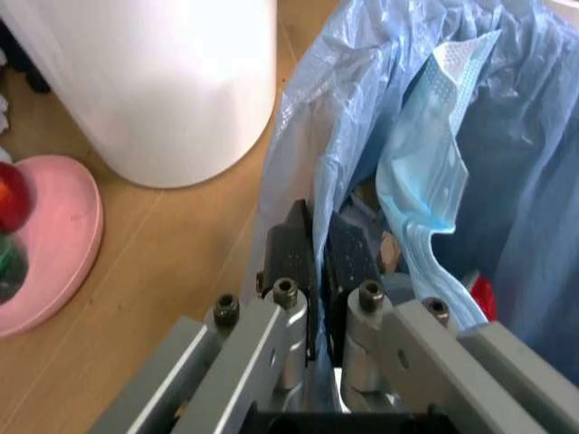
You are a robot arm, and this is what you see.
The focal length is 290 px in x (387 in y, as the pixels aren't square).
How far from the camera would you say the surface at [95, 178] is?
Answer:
451mm.
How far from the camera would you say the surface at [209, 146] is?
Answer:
407mm.
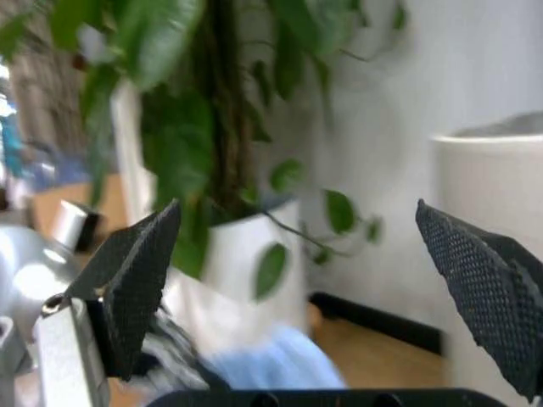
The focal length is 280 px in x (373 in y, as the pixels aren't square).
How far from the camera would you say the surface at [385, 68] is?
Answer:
769mm.
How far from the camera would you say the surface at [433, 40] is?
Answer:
672mm.
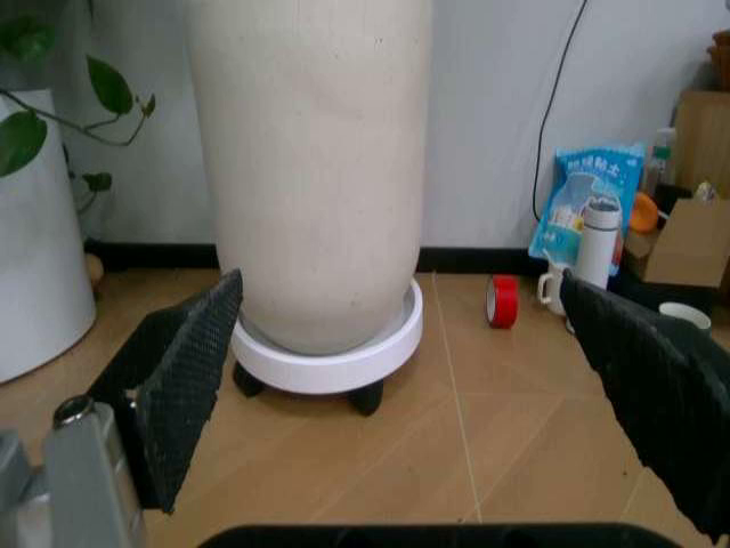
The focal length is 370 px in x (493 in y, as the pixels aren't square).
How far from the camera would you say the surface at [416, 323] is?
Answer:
688mm.
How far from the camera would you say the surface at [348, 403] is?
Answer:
682mm.
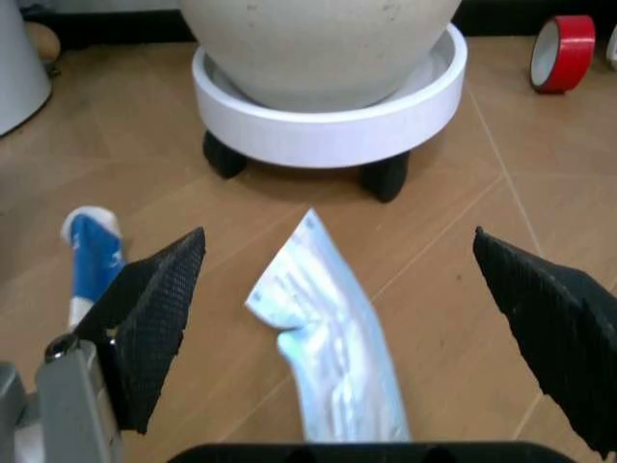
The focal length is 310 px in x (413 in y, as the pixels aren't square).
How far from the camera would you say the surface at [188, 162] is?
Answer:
490mm.
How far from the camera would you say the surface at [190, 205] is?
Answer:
429mm.
